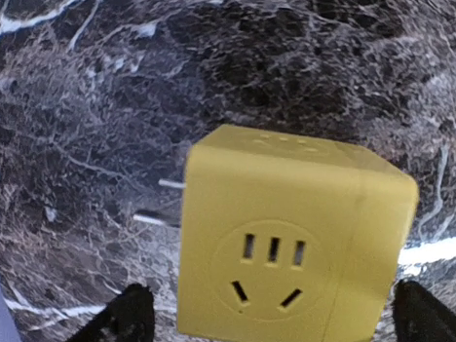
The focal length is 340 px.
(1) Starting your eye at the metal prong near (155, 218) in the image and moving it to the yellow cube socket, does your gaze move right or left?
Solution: right
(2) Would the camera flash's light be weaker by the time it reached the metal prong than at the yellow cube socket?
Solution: yes
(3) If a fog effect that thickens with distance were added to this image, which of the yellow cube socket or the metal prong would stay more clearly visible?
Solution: the yellow cube socket
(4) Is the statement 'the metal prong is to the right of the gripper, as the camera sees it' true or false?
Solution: false
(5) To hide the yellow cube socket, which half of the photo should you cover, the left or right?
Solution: right
